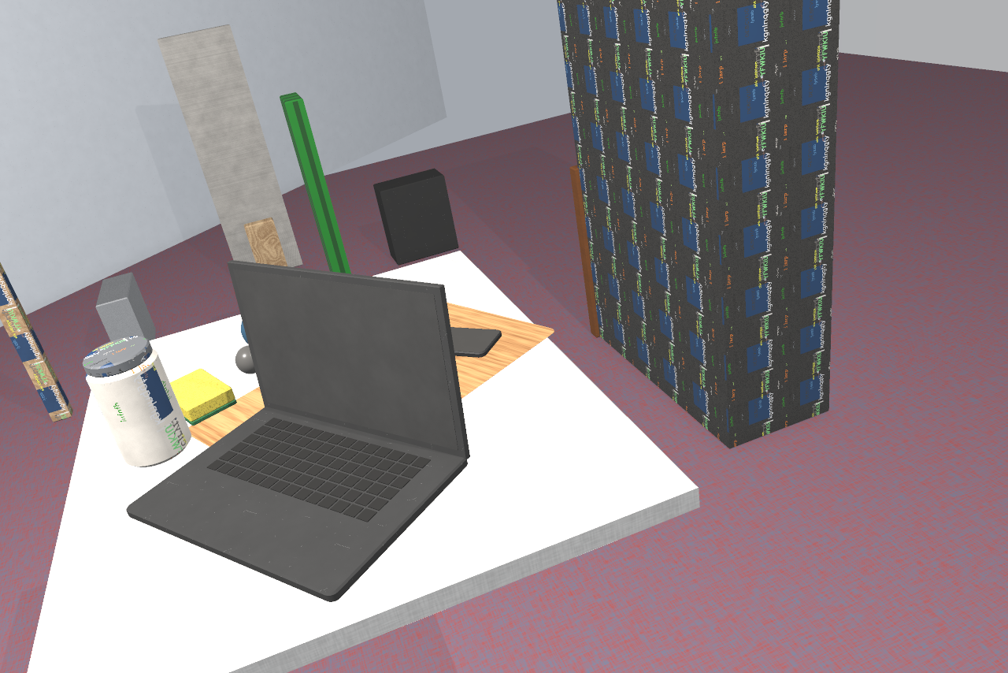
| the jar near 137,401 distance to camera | 38.3 in |
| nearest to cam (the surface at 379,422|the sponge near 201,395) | the surface at 379,422 |
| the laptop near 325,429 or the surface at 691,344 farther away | the surface at 691,344 |
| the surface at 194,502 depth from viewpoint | 35.9 in |
